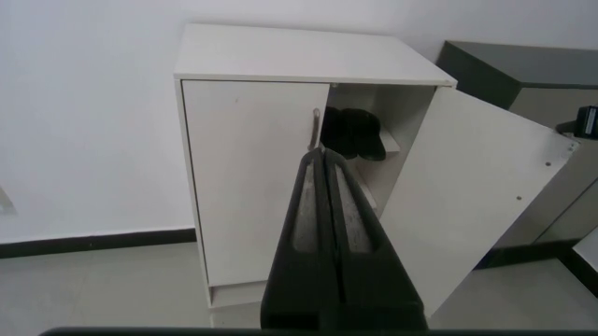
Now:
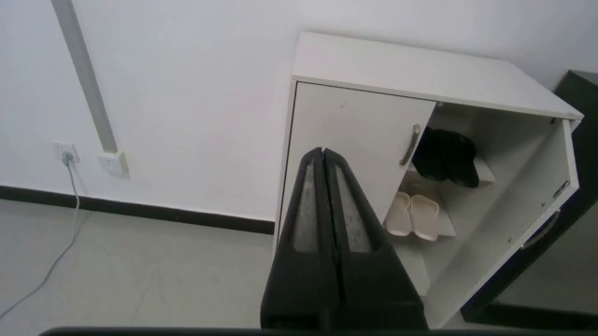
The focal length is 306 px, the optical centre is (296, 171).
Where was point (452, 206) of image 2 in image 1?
[370, 180]
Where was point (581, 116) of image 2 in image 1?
[455, 82]
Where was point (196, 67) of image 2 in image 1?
[72, 75]
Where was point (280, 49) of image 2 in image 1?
[168, 45]
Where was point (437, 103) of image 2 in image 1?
[331, 84]
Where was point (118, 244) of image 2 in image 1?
[17, 292]
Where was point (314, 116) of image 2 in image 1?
[209, 113]
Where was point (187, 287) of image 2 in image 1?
[115, 319]
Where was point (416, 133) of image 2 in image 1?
[317, 117]
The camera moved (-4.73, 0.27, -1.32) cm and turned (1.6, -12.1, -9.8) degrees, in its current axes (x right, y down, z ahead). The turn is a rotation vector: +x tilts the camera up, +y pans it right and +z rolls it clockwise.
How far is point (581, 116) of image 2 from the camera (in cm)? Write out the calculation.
Match in image 1: (455, 82)
Lens distortion: too large to triangulate
Depth by eye: about 48.8 cm
